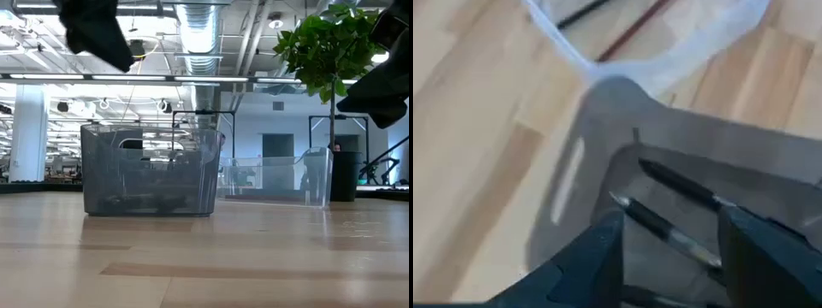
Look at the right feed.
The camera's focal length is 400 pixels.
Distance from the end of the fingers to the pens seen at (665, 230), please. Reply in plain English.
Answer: Straight-line range from the fingertips to the pens seen at (665, 230): 194 millimeters.
